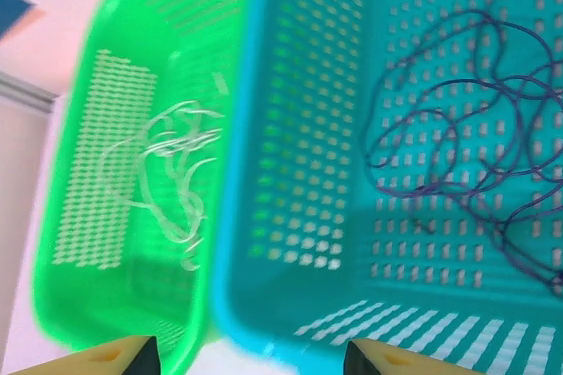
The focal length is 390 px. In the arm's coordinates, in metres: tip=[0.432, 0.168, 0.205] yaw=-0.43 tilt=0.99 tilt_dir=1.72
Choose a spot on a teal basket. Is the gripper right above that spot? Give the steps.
Teal basket: at (326, 264)
Spot straight below the gripper: (417, 347)
Gap right in the picture ~ -0.065 m
Gap up in the picture ~ 0.051 m
Picture right, in the arm's axes = (cos(yaw), sin(yaw)) = (cos(-0.43), sin(-0.43)) = (0.909, -0.417)
Picture up, in the arm's axes = (-sin(yaw), cos(yaw)) = (0.417, 0.909)
Move = gap right * picture right + gap up * picture up = -0.065 * (0.909, -0.417) + 0.051 * (0.417, 0.909) = (-0.038, 0.073) m
Target = tip + move = (0.432, 0.168) + (-0.038, 0.073) = (0.394, 0.241) m
Distance to move = sqrt((-0.038)**2 + 0.073**2) = 0.082 m
Lined up (within 0.02 m)? 0.082 >= 0.02, so no
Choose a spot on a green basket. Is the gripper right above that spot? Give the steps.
Green basket: at (162, 50)
Spot straight below the gripper: (417, 347)
Gap right in the picture ~ -0.265 m
Gap up in the picture ~ 0.331 m
Picture right, in the arm's axes = (cos(yaw), sin(yaw)) = (cos(-0.43), sin(-0.43)) = (0.909, -0.417)
Picture up, in the arm's axes = (-sin(yaw), cos(yaw)) = (0.417, 0.909)
Move = gap right * picture right + gap up * picture up = -0.265 * (0.909, -0.417) + 0.331 * (0.417, 0.909) = (-0.103, 0.411) m
Target = tip + move = (0.432, 0.168) + (-0.103, 0.411) = (0.329, 0.579) m
Distance to move = sqrt((-0.103)**2 + 0.411**2) = 0.424 m
Lined up (within 0.02 m)? 0.424 >= 0.02, so no
